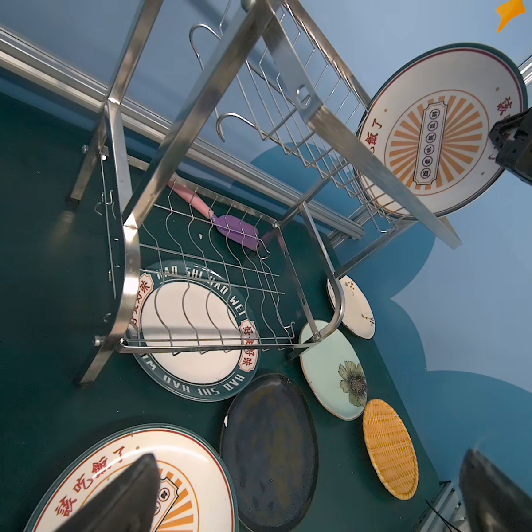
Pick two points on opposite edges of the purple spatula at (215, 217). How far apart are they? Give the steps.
Actual size: about 15.9 cm
Opposite edges: (181, 197), (258, 242)
Size in the image = sqrt((258 - 181)^2 + (242 - 197)^2) = 89 px
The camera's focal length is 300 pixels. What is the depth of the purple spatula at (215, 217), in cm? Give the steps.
Distance = focal length * actual size / size in the image = 300 * 15.9 / 89 = 53.6 cm
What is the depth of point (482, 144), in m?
0.348
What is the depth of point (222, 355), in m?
0.427
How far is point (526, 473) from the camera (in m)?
0.686
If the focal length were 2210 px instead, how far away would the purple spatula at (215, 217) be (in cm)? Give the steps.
Distance = focal length * actual size / size in the image = 2210 * 15.9 / 89 = 394.8 cm
